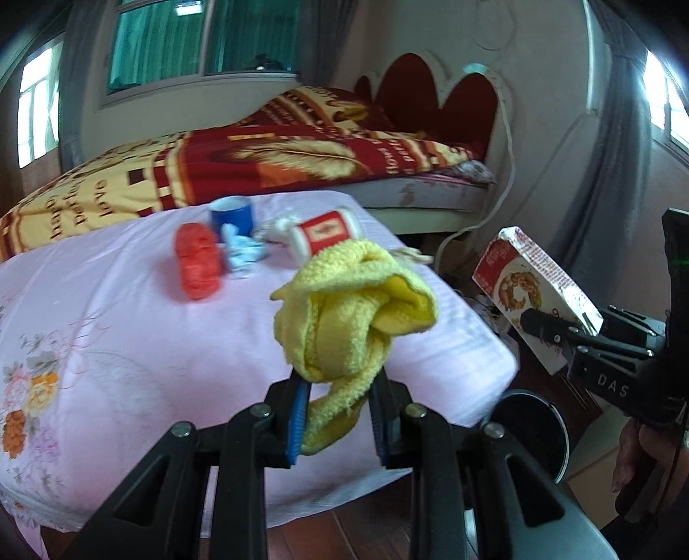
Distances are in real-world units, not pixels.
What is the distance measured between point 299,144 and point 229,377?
1.966 ft

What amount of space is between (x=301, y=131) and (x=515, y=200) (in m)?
0.870

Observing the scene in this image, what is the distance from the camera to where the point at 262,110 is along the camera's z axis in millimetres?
1367

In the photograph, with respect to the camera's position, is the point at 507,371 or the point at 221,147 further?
the point at 221,147

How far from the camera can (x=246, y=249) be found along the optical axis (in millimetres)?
313

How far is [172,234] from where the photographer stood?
380mm

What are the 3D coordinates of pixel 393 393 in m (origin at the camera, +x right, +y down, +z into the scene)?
(0.020, 0.036, 0.088)

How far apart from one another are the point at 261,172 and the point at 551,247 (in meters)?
0.826

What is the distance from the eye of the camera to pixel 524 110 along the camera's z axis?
0.630 meters

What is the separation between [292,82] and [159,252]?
190.2 cm

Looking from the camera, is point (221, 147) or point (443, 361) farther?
point (221, 147)

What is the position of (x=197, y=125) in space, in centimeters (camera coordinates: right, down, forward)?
(-98.4, -118.9, 138.1)

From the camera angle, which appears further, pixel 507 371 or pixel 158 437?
pixel 507 371

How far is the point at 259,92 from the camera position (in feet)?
4.685

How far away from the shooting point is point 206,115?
1.369 meters

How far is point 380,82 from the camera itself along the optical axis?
1.301 meters

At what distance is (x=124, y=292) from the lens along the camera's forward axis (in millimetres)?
258

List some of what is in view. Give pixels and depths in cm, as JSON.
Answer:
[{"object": "red plastic bag", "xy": [198, 266], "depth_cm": 25.1}, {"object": "dark round bin", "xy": [530, 427], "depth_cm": 42.5}, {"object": "crumpled yellow cloth", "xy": [348, 310], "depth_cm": 8.7}, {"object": "carton", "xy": [533, 292], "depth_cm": 14.8}, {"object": "tipped red paper cup", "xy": [327, 234], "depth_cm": 30.5}, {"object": "pink-clothed table", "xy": [129, 344], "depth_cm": 20.3}]
